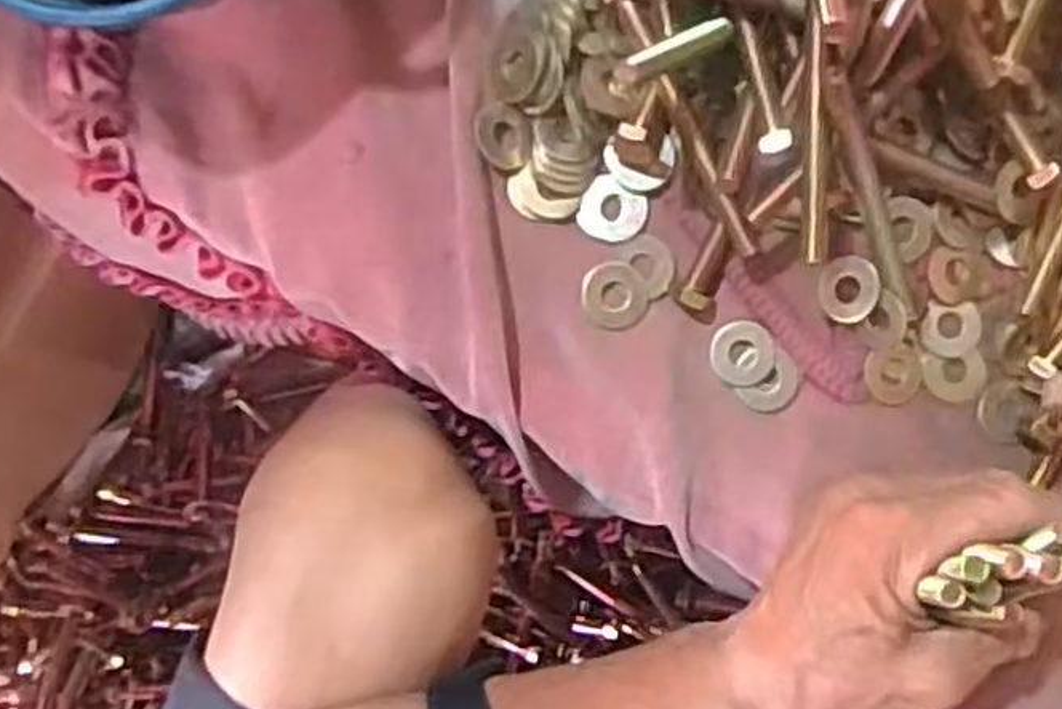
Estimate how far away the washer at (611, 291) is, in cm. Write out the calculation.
Endpoints: (580, 296), (650, 296)
True size: about 2.7 cm
Apparent size = 650 - 580 = 70 px
Focal length: about 1080 px
Depth = focal length * true size / apparent size = 1080 * 2.7 / 70 = 41.7 cm
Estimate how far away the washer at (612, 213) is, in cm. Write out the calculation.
Endpoints: (584, 193), (641, 232)
True size: about 2.7 cm
Apparent size = sqrt((641 - 584)^2 + (232 - 193)^2) = 69 px
Depth = focal length * true size / apparent size = 1080 * 2.7 / 69 = 42.3 cm
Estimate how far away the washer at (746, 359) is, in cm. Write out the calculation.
Endpoints: (742, 319), (741, 390)
True size: about 2.8 cm
Apparent size = sqrt((742 - 741)^2 + (390 - 319)^2) = 71 px
Depth = focal length * true size / apparent size = 1080 * 2.8 / 71 = 42.6 cm
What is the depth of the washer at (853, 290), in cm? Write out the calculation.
Endpoints: (848, 255), (848, 326)
True size: about 2.7 cm
Apparent size = 326 - 255 = 71 px
Depth = focal length * true size / apparent size = 1080 * 2.7 / 71 = 41.1 cm
